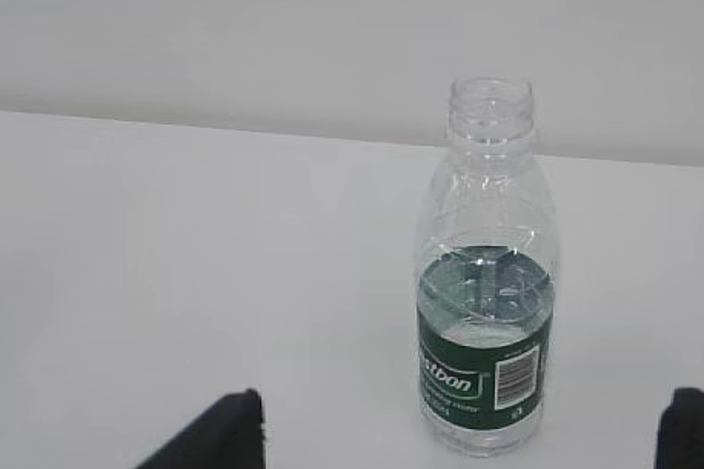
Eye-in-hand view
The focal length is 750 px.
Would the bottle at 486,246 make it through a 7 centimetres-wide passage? Yes.
